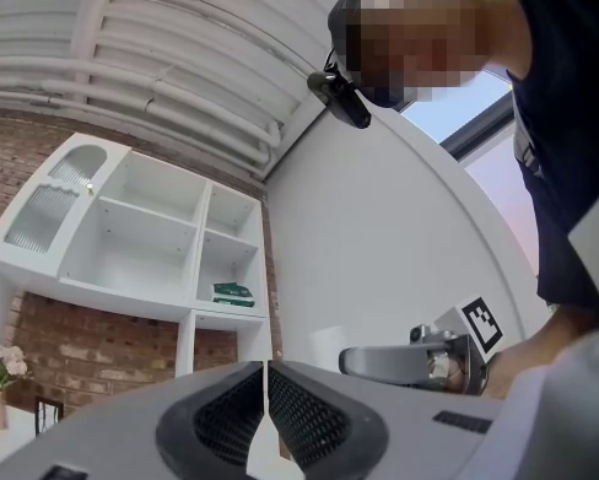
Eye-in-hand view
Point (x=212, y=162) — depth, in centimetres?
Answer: about 143.8 centimetres
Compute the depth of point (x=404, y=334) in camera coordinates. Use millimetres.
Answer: about 620 millimetres
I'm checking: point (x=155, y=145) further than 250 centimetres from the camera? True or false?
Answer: false
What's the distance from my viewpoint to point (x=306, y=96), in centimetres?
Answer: about 150.3 centimetres
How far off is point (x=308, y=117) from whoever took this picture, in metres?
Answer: about 1.460 metres
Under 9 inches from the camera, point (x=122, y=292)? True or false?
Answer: false
